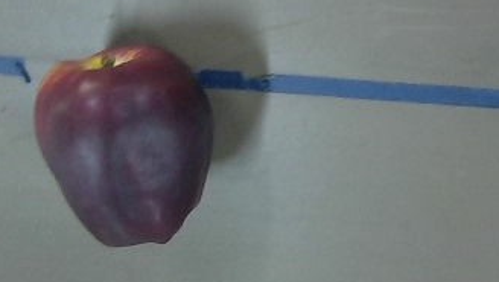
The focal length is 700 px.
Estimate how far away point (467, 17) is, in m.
0.323
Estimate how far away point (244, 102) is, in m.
0.346
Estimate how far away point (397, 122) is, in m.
0.341
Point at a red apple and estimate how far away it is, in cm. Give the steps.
Pixel: (123, 118)
Edge pixels: (43, 155), (212, 137)
Span in the image = √((212 - 43)² + (155 - 137)²) = 170 px
Physical span ≈ 7.1 cm
Depth = focal length · physical span / span in the image = 700 · 7.1 / 170 = 29.2 cm
